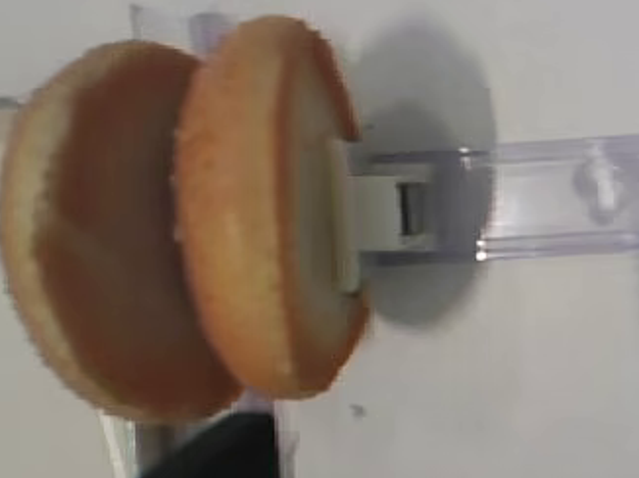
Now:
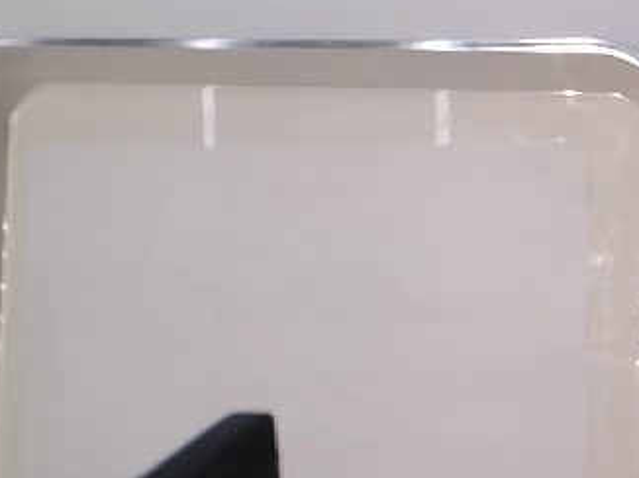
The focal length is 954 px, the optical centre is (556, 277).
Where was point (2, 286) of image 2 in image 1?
out of view
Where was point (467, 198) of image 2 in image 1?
out of view
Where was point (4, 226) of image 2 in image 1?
out of view
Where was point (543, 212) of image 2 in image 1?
hidden
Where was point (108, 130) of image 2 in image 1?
out of view
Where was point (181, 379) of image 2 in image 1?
out of view
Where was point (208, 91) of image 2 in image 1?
out of view
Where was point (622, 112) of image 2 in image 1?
hidden
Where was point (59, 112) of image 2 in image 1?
out of view
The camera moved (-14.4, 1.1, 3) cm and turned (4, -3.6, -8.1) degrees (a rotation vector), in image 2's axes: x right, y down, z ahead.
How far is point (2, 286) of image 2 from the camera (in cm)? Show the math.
Match in image 1: out of view, so can't triangulate
Depth by eye ≈ 33.4 cm
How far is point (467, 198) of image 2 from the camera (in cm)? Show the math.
Match in image 1: out of view, so can't triangulate
Depth by eye ≈ 29.3 cm
